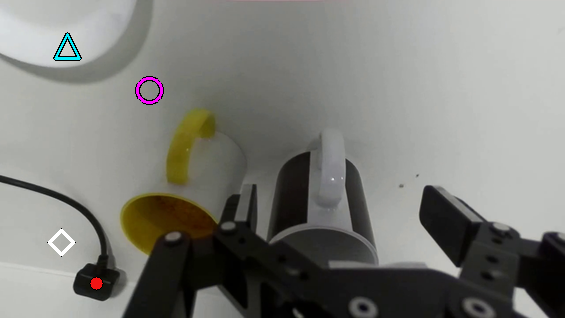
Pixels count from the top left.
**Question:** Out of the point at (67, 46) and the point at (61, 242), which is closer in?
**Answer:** The point at (67, 46)

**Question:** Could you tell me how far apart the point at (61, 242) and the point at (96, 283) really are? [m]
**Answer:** 0.076 m

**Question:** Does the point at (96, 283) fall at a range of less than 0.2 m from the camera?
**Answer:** No

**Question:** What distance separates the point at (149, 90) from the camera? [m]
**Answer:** 0.269 m

